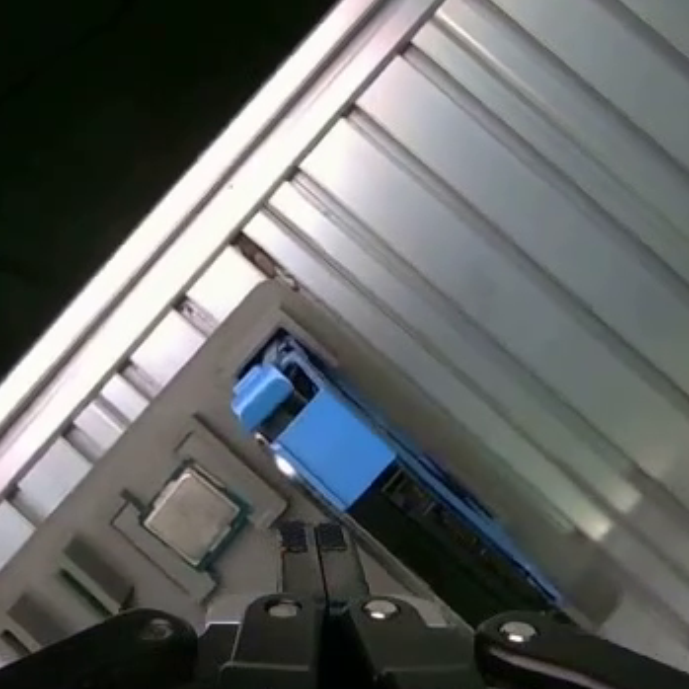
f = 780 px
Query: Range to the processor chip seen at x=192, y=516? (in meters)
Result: It's roughly 0.342 meters from the lens.
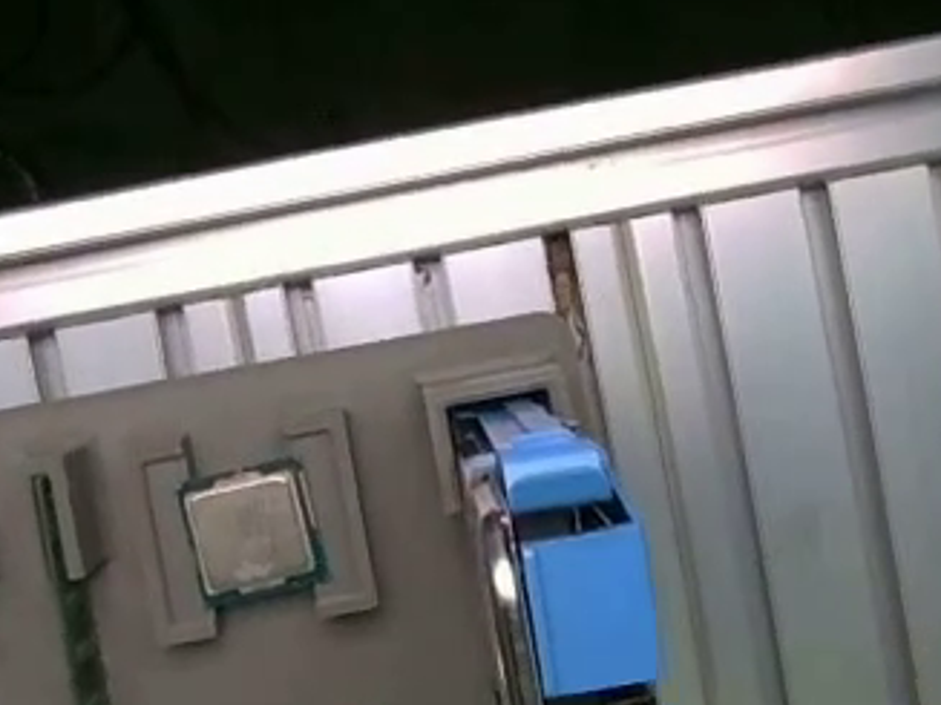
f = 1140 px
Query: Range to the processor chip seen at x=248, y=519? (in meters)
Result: It's roughly 0.327 meters from the lens.
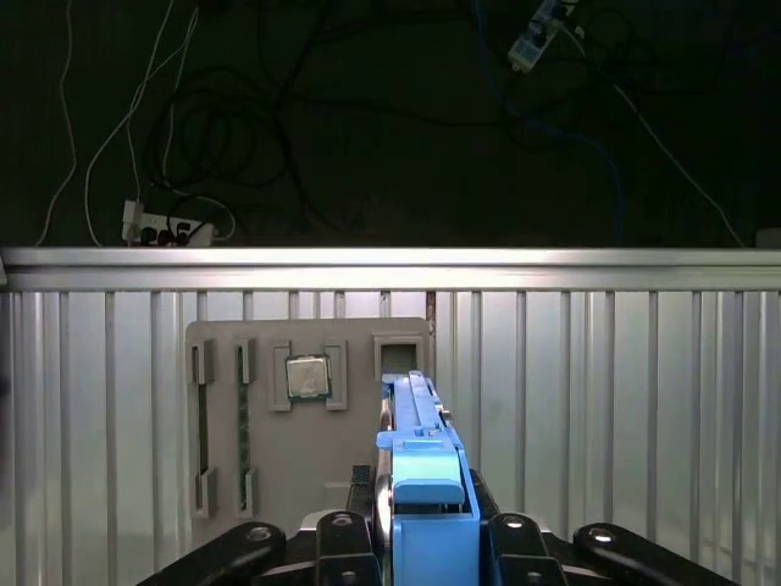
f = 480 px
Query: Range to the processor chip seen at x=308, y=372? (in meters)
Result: It's roughly 0.402 meters from the lens.
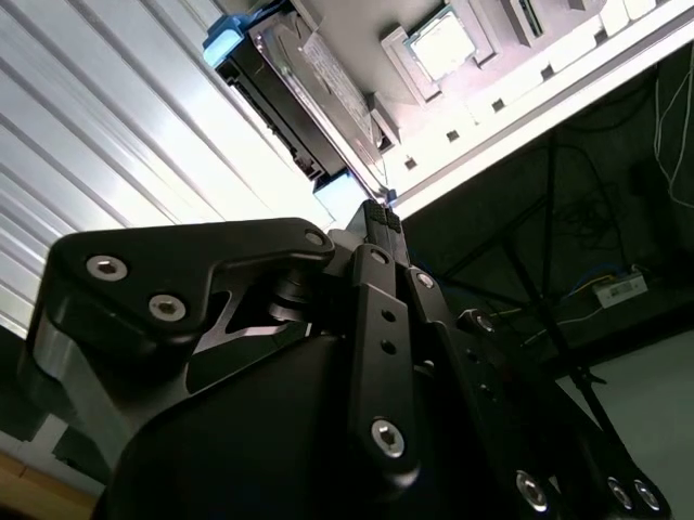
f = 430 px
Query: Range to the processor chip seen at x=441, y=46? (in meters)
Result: It's roughly 0.288 meters from the lens.
